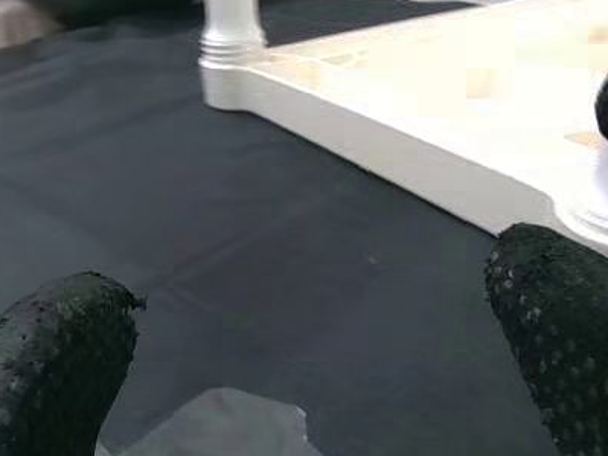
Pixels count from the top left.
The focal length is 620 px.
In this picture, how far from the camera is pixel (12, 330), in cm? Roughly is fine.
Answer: 7 centimeters
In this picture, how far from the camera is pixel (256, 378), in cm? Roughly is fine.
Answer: 20 centimeters
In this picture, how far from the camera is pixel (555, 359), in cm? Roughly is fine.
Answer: 8 centimeters
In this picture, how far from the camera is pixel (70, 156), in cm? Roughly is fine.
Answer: 37 centimeters
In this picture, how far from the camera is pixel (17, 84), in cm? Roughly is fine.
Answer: 51 centimeters
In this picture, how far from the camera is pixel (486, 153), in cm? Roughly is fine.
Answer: 29 centimeters
